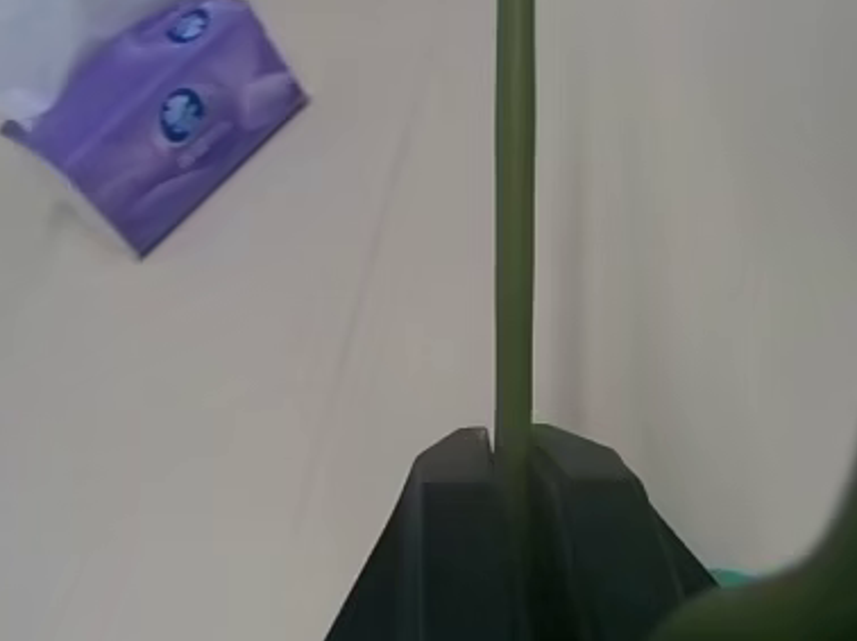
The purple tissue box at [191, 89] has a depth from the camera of 40 centimetres.
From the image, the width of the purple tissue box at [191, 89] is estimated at 8 centimetres.
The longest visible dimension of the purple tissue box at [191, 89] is 11 centimetres.
